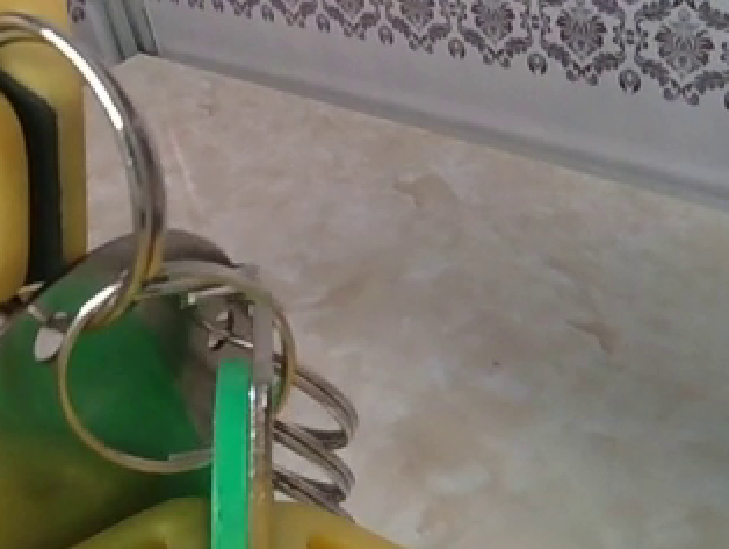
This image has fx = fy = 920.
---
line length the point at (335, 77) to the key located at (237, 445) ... 65.8 cm
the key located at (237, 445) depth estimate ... 6.8 cm
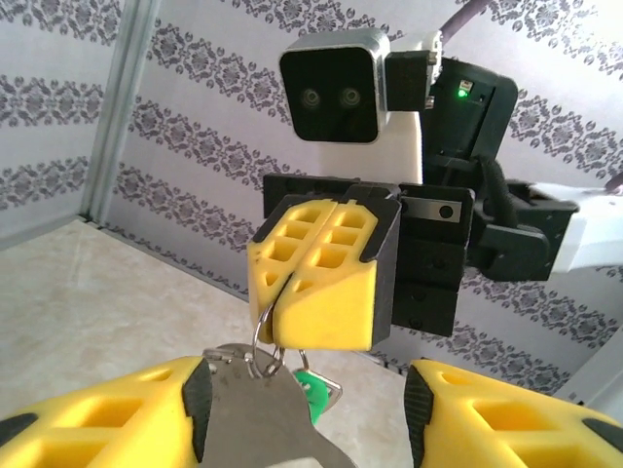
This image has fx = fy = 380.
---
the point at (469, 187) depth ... 25.4 cm
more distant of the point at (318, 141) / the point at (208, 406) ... the point at (318, 141)
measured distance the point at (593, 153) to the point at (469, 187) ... 51.1 cm
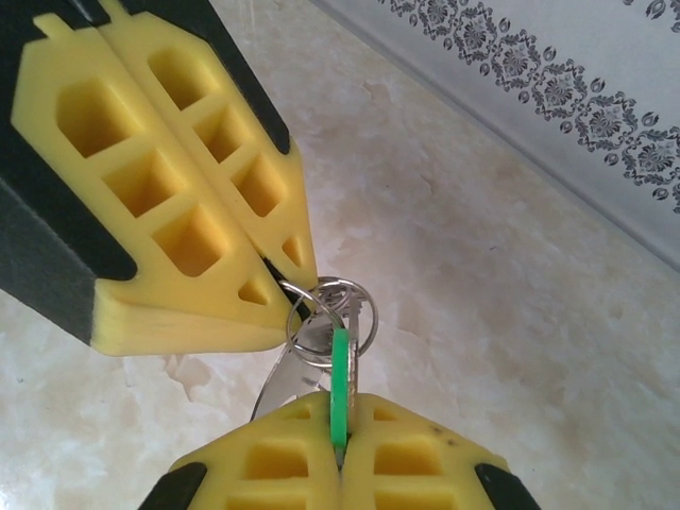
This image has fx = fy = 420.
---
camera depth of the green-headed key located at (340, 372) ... 6.8 cm
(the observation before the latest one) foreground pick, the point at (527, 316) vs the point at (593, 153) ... the point at (593, 153)
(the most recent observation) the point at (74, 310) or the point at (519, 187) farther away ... the point at (519, 187)
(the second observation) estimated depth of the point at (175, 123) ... 70.0 cm
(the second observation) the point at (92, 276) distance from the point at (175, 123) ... 30.6 cm
